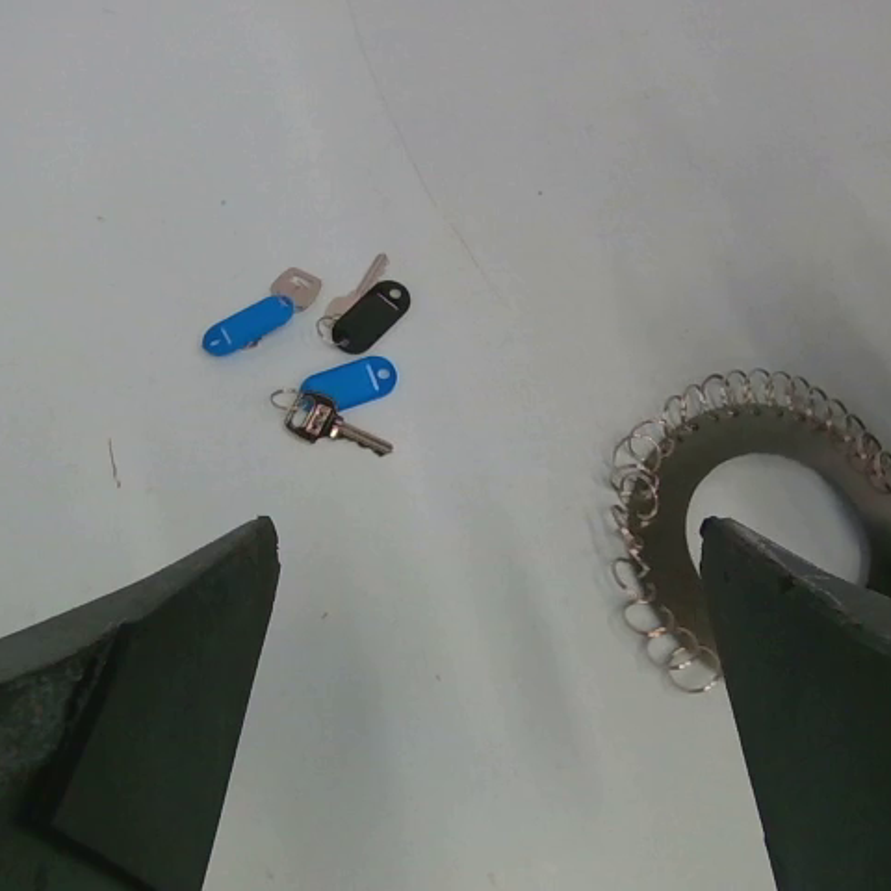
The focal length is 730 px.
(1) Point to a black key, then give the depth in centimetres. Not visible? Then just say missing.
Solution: (374, 312), 37 centimeters
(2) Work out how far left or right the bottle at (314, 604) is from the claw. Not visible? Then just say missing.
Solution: missing
